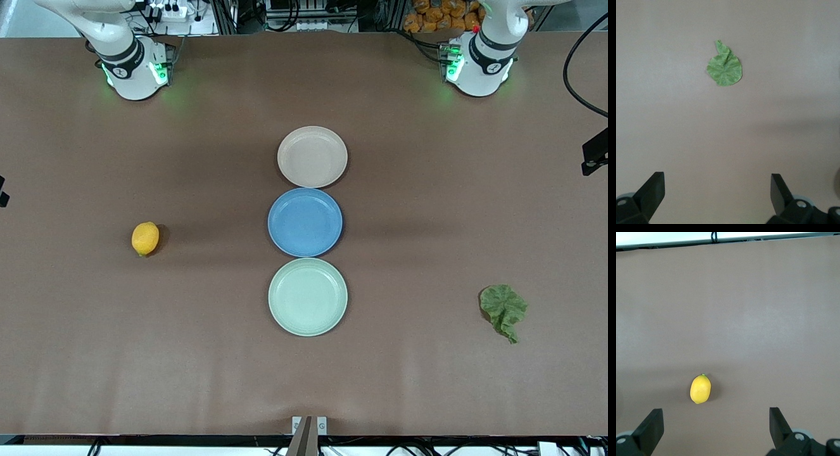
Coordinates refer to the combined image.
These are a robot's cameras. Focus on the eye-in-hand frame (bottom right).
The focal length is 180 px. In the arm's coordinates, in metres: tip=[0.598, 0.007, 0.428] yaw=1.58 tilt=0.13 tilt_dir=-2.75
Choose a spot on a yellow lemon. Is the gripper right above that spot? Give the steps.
Yellow lemon: pixel (701, 388)
Where the gripper would land: (730, 364)
Offset right in the picture ≈ -0.088 m
Offset up in the picture ≈ -0.068 m
Picture right, in the arm's axes = (cos(yaw), sin(yaw)) = (cos(1.58), sin(1.58)) = (-0.009, 1.000)
Picture up, in the arm's axes = (-sin(yaw), cos(yaw)) = (-1.000, -0.009)
Move = offset right × picture right + offset up × picture up = -0.088 × (-0.009, 1.000) + (-0.068) × (-1.000, -0.009) = (0.069, -0.087) m
Target = tip + move = (0.598, 0.007) + (0.069, -0.087) = (0.667, -0.080) m
Distance to move = √(0.069² + (-0.087)²) = 0.111 m
Lined up (within 0.02 m)? 0.111 ≥ 0.02, so no
